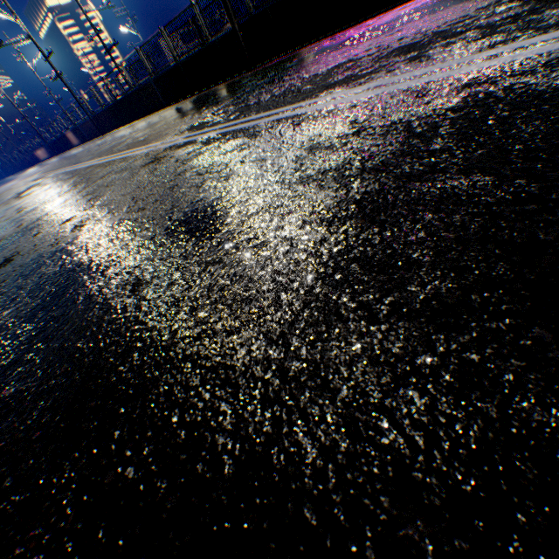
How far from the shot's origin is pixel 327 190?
4.32 ft

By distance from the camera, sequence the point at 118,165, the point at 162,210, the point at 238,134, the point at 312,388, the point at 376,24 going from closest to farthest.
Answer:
1. the point at 312,388
2. the point at 162,210
3. the point at 238,134
4. the point at 118,165
5. the point at 376,24

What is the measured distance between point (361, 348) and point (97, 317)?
46.1 inches

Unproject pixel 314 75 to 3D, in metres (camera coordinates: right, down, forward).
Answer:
(0.50, -2.97, 4.07)

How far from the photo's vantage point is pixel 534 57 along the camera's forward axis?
1548 millimetres

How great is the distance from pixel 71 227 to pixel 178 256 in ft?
6.94

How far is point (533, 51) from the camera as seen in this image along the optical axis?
1.61m

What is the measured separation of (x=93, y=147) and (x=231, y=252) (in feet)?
55.8

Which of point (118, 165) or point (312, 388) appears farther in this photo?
point (118, 165)

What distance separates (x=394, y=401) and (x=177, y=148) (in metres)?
4.20

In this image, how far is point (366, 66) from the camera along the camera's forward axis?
3.10 meters

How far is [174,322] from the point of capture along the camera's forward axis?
3.33 ft

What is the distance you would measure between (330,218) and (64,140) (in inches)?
1448

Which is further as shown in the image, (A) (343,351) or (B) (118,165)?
(B) (118,165)

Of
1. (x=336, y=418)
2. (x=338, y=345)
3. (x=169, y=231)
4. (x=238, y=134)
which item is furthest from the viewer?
(x=238, y=134)

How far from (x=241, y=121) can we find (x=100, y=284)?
114 inches

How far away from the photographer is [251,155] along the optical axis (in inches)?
87.5

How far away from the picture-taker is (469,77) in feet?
5.57

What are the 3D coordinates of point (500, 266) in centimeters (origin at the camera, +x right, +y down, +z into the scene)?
(54, -3, 69)

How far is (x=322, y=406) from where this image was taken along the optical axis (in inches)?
23.7

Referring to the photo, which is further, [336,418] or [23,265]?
[23,265]

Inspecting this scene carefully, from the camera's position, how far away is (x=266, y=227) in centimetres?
128

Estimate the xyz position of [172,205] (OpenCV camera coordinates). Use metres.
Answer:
(-0.78, -0.54, 2.05)
